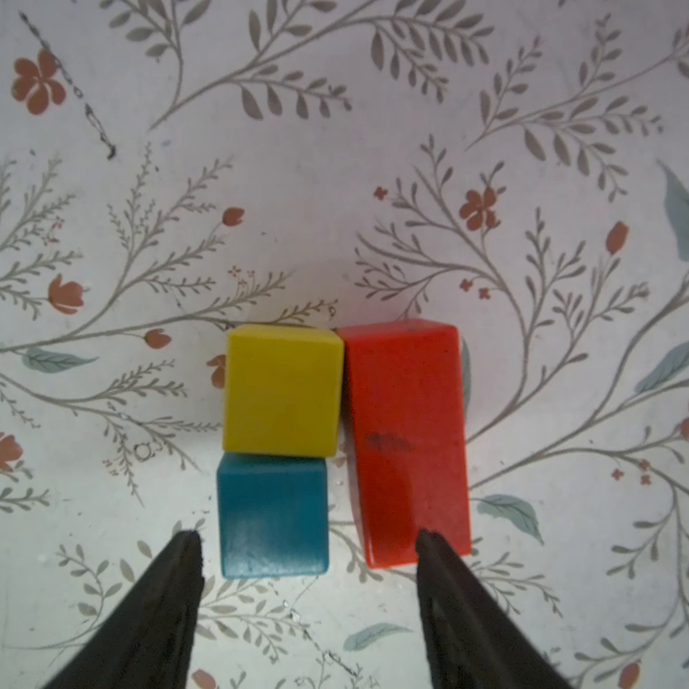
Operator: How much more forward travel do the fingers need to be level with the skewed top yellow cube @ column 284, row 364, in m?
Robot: 0.022 metres ahead.
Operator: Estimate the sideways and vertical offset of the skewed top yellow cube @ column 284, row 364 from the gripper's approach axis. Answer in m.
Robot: Move the gripper 0.005 metres to the left and 0.038 metres up.
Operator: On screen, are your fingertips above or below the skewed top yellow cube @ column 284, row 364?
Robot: In the image, the fingertips are below the skewed top yellow cube @ column 284, row 364.
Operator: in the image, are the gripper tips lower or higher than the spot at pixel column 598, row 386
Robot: The gripper tips are lower in the image.
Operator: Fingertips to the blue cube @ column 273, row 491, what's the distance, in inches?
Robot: I estimate 0.6 inches.
